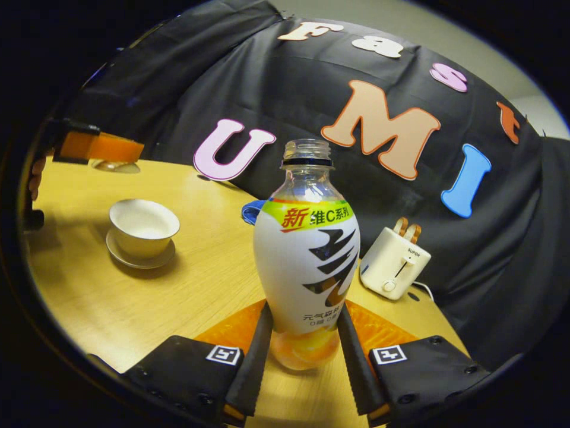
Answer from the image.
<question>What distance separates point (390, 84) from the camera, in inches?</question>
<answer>18.9 inches, roughly.</answer>
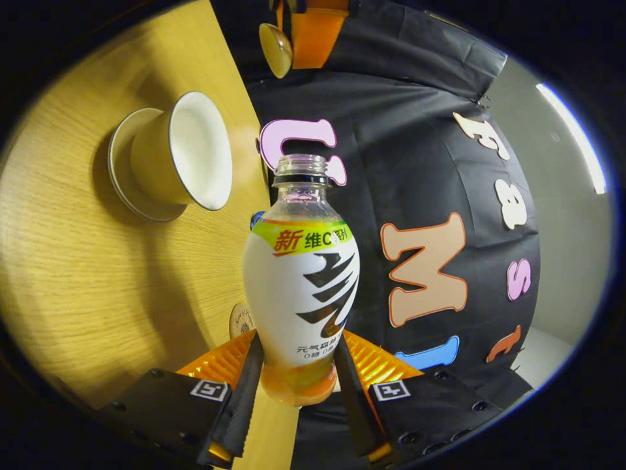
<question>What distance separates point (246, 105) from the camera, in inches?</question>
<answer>19.7 inches, roughly.</answer>
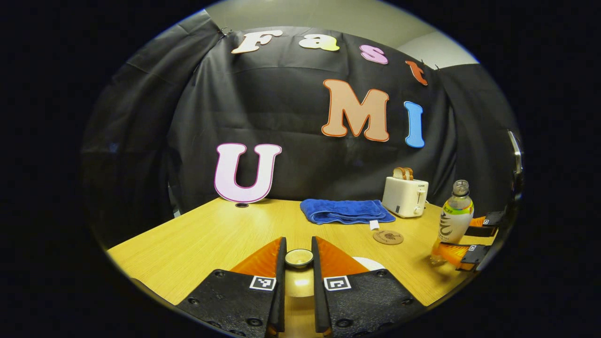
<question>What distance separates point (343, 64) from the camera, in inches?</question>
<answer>22.2 inches, roughly.</answer>
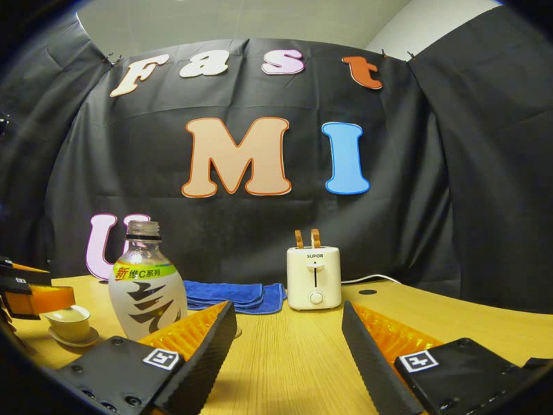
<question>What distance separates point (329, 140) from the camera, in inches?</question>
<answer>29.4 inches, roughly.</answer>
